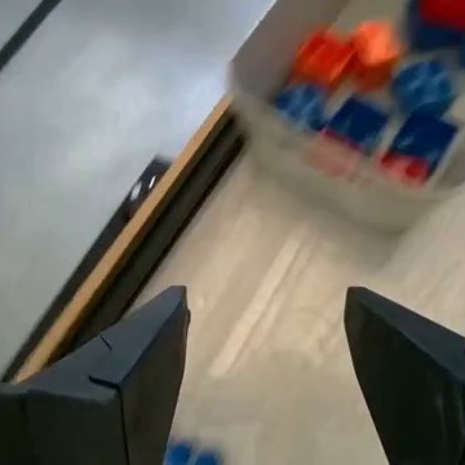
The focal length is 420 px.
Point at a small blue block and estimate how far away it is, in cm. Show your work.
Pixel: (358, 122)
Opposite edges: (336, 112), (380, 135)
Apparent size = sqrt((380 - 336)**2 + (135 - 112)**2) = 50 px
Actual size ~ 3.1 cm
Depth = focal length * actual size / apparent size = 420 * 3.1 / 50 = 26.0 cm
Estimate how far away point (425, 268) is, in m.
0.259
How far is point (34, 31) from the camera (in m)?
1.479
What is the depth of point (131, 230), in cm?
27.9
